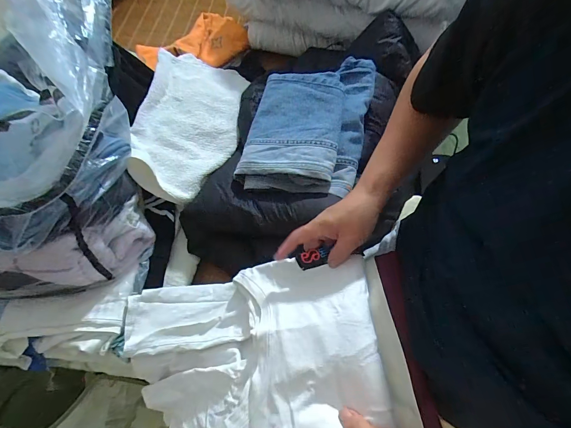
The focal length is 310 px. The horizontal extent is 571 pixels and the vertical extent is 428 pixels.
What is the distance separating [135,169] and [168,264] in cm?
16.6

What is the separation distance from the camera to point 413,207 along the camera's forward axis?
570 millimetres

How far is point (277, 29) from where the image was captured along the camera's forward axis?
721 millimetres

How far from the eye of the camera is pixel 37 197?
0.242 metres

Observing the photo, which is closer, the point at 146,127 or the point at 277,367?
the point at 277,367

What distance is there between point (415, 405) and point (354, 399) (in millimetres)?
72

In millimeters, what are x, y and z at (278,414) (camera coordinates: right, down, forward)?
(-8, 226, 351)

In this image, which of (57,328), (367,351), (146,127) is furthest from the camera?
(146,127)

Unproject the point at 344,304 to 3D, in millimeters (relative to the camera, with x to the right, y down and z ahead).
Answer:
(70, 106, 367)

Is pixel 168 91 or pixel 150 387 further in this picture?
pixel 168 91

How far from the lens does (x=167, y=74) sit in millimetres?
626

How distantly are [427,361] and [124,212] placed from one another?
1.484 feet

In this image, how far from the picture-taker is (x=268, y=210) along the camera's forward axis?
1.600ft

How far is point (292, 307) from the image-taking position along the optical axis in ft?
1.316

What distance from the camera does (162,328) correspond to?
1.522 ft

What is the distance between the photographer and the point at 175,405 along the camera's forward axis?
47.1cm

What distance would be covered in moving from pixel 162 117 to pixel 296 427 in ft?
1.783

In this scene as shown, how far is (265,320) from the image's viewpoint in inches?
15.81

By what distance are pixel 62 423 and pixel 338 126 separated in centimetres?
66.4

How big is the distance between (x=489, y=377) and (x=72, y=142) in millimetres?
421

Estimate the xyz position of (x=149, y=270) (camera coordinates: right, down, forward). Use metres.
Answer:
(-0.221, 0.092, 0.505)

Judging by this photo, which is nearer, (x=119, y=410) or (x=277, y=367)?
(x=277, y=367)

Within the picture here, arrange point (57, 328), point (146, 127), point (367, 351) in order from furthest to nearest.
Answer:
point (146, 127)
point (57, 328)
point (367, 351)
